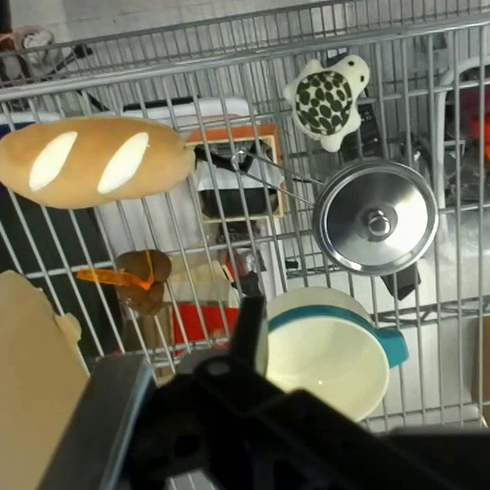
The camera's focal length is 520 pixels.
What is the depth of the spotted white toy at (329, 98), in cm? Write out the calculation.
Actual span ≈ 6.5 cm
Endpoints: (301, 128), (365, 62)
Span in the image = √((365 - 301)² + (128 - 62)²) = 92 px
Depth = focal length · actual span / span in the image = 520 · 6.5 / 92 = 36.7 cm
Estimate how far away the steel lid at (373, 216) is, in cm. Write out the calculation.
Actual span ≈ 9.5 cm
Endpoints: (314, 207), (436, 227)
Span in the image = √((436 - 314)² + (227 - 207)²) = 124 px
Depth = focal length · actual span / span in the image = 520 · 9.5 / 124 = 39.8 cm
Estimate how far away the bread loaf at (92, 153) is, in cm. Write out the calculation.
Actual span ≈ 5.9 cm
Endpoints: (87, 117), (100, 203)
Span in the image = √((100 - 87)² + (203 - 117)²) = 87 px
Depth = focal length · actual span / span in the image = 520 · 5.9 / 87 = 35.3 cm
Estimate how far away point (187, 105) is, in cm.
79.3
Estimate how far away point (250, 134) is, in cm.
75.7
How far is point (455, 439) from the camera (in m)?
0.096
